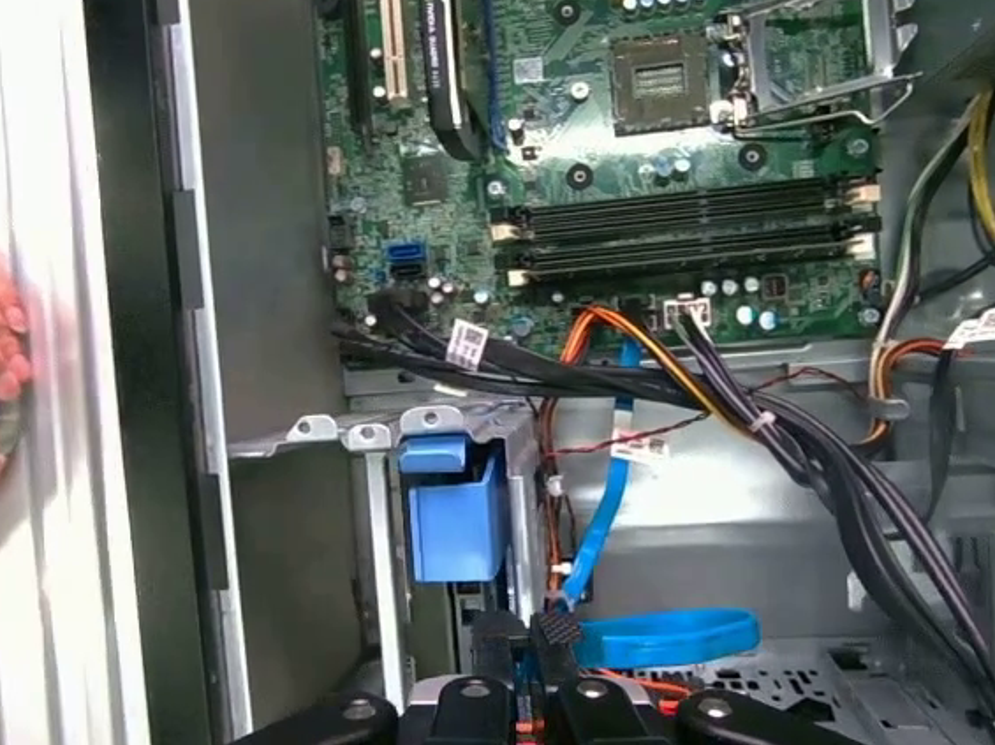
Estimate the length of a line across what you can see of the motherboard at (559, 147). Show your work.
Physical size ≈ 24.4 cm
Edges: (327, 151), (878, 143)
Size in pixels = √((878 − 327)² + (151 − 143)²) = 551 px
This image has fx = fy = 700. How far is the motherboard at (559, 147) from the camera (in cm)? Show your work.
Depth = focal length × physical size ÷ size in pixels = 700 × 24.4 ÷ 551 = 31.0 cm
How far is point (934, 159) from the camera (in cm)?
28.2
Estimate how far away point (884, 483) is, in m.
0.236
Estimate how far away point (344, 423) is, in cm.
20.1
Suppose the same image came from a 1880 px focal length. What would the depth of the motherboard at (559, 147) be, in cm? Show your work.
Depth = focal length × physical size ÷ size in pixels = 1880 × 24.4 ÷ 551 = 83.3 cm
